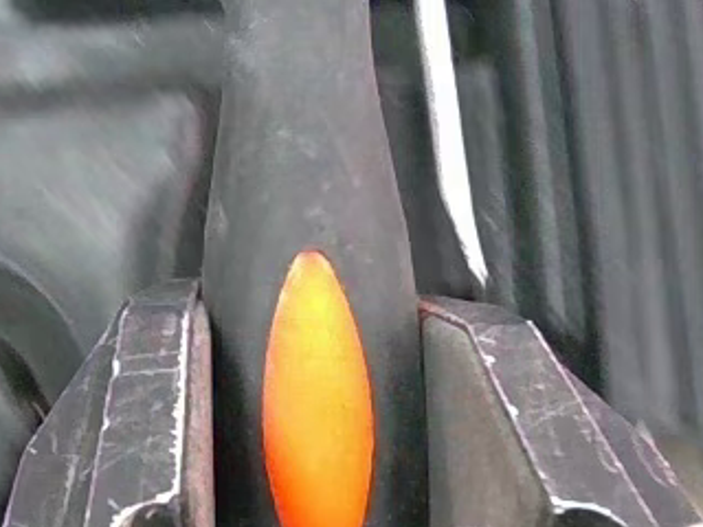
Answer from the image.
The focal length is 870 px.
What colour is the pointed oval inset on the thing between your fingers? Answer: The inset is orange.
Determine the additional camera distance of point 159,157 over point 264,170. Answer: 1.5 inches.
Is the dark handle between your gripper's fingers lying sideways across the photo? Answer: No, it runs up and down.
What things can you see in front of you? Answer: I can see my two scuffed gripper fingers, a dark handle-like object with an inset between them, a thin white strip, and a grey ridged surface behind.
